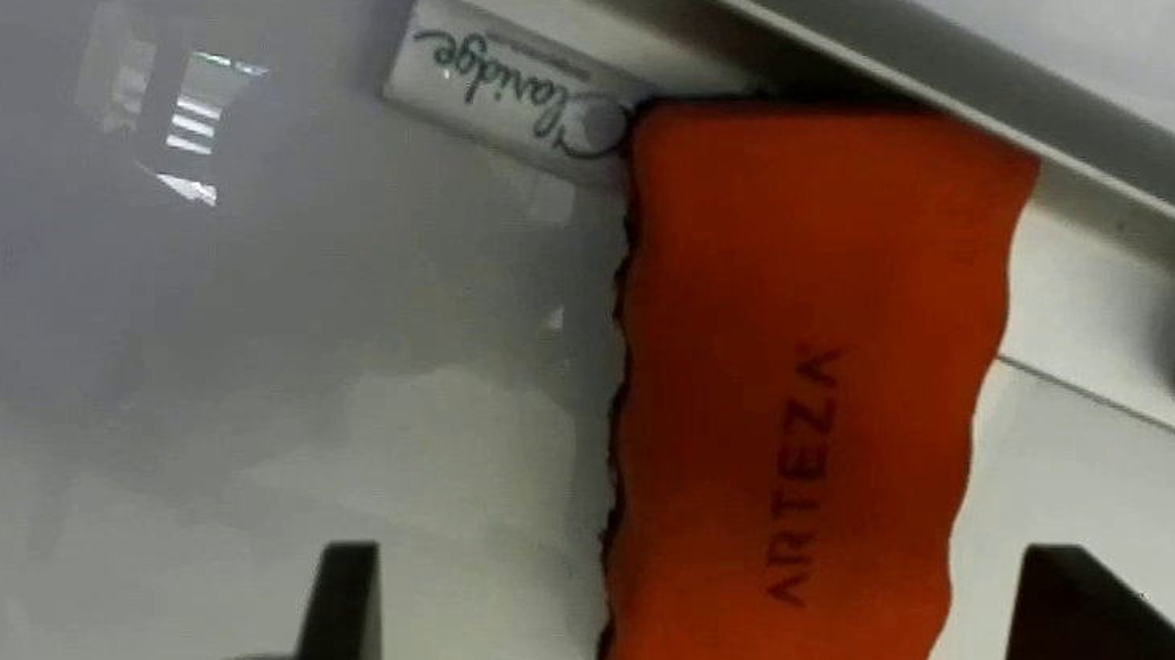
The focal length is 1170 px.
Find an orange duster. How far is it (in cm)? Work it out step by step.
Pixel: (814, 275)
Edges: (612, 420), (970, 444)
Span in pixels = √((970 - 612)² + (444 - 420)²) = 359 px
Physical span ≈ 5.5 cm
Distance from the camera = focal length · physical span / span in pixels = 1170 · 5.5 / 359 = 17.9 cm
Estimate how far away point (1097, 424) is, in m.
0.223
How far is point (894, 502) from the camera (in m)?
0.184
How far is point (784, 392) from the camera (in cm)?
17.6
